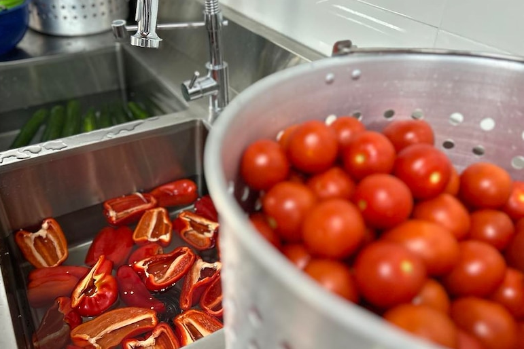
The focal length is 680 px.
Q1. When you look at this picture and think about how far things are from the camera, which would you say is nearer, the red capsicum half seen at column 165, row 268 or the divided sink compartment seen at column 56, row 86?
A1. the red capsicum half

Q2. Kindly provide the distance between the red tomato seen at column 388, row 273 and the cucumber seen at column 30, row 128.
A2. ~90.1 cm

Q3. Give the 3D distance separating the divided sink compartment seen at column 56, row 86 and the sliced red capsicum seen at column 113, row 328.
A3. ~68.6 cm

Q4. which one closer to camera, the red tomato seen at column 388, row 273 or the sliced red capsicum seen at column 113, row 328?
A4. the red tomato

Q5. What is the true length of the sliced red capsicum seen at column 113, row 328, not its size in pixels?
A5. ~11.4 cm

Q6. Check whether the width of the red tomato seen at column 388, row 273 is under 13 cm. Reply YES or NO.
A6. YES

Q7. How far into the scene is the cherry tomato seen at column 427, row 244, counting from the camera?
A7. ~58.0 cm

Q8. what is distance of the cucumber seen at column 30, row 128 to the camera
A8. ~127.9 cm

